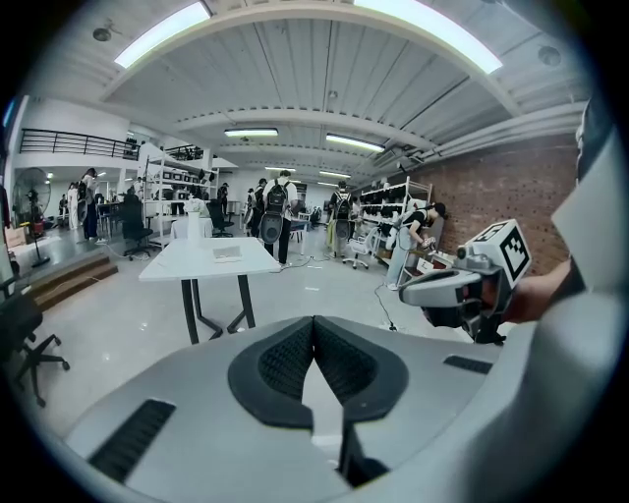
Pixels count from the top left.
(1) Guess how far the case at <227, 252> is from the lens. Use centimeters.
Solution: The case at <227, 252> sits 81.0 centimeters from the camera.
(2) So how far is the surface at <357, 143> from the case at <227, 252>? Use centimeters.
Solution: Measured in 3D, the distance from the surface at <357, 143> to the case at <227, 252> is 311.2 centimeters.
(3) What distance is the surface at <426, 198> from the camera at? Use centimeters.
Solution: The surface at <426, 198> appears at a camera distance of 265.2 centimeters.
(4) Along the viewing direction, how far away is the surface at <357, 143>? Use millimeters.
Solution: Along the camera's viewing axis, the surface at <357, 143> is 2573 millimeters out.
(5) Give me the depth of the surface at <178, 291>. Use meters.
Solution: The surface at <178, 291> lies at roughly 1.394 meters from the camera.
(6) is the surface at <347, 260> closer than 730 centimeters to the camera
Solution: Yes
